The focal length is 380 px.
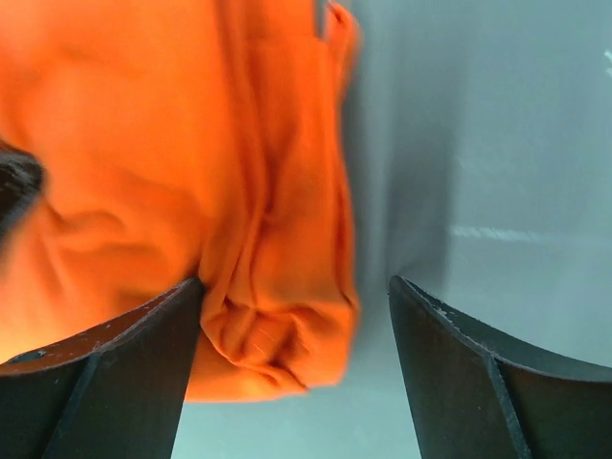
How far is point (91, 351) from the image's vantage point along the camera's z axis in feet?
0.25

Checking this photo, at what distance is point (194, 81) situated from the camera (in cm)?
12.0

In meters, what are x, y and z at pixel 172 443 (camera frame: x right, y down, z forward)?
(-0.040, 0.065, 0.113)

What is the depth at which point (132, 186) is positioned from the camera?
12.9cm

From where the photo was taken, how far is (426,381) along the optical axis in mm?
105

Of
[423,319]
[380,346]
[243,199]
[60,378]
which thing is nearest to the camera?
[60,378]

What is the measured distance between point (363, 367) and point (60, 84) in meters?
0.16

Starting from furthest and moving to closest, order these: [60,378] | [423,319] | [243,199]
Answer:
[243,199]
[423,319]
[60,378]

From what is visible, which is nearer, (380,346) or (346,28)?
(346,28)

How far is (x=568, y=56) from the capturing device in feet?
0.40

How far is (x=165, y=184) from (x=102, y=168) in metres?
0.02

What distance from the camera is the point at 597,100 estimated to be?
123 mm

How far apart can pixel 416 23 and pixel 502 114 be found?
43 millimetres

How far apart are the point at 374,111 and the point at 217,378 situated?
11.5 cm

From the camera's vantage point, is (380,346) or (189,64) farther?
(380,346)

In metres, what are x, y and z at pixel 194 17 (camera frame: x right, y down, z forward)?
(-0.035, -0.066, 0.118)

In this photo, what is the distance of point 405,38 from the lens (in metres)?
0.13

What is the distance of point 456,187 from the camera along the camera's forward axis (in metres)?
0.14

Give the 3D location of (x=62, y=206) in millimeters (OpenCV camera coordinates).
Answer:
(-88, -8, 135)

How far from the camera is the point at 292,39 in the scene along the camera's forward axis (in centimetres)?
12.0

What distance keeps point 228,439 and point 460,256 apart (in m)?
0.14

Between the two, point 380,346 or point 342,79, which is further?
point 380,346

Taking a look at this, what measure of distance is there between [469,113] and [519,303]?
7.4cm
